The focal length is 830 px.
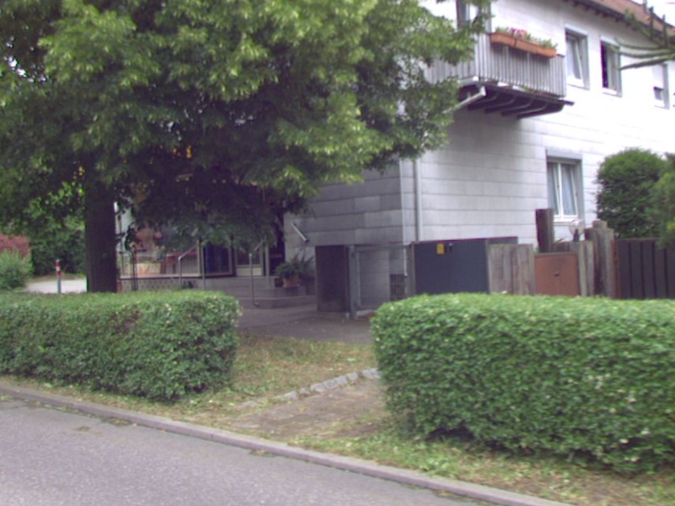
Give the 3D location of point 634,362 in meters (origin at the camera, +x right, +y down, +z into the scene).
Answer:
(1.66, 0.59, 4.75)

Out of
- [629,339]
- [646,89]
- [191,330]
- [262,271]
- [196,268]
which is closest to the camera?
[629,339]

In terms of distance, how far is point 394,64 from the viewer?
11.4 meters

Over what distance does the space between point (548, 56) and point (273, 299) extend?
708 centimetres

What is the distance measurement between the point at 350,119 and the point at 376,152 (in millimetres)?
1275

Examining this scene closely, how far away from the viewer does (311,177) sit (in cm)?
863

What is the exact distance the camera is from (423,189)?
1513 cm

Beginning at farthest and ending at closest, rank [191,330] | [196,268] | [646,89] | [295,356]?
[646,89] → [196,268] → [295,356] → [191,330]

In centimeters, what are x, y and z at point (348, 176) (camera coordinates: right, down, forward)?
(11, -76, 854)

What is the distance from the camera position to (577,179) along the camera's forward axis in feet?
65.8

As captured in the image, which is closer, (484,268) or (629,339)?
(629,339)

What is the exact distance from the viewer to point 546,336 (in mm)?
5053

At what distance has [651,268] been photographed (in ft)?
43.2

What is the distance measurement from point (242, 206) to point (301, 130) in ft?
7.42

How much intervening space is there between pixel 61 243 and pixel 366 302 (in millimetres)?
17756

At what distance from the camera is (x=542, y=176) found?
18471 millimetres

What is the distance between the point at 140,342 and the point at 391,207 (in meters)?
7.95

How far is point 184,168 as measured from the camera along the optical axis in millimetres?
10198

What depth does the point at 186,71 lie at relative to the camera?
7890 mm

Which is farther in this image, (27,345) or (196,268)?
(196,268)

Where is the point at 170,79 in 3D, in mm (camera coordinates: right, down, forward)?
(-1620, -1642, 7998)

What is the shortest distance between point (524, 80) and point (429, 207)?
307cm

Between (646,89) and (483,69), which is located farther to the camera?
(646,89)
